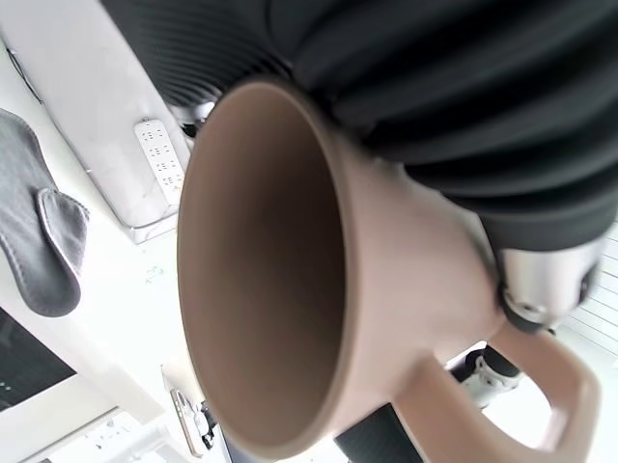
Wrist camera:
Give the 3D distance separating the spot at pixel (513,227) and the spot at pixel (436,341).
32 millimetres

Tell me how far it is between the spot at pixel (46,364) and the spot at pixel (542,306).
502 millimetres

Not the pixel distance, the real one: how far is the spot at pixel (491,328) from the spot at pixel (278,395)?
67 millimetres

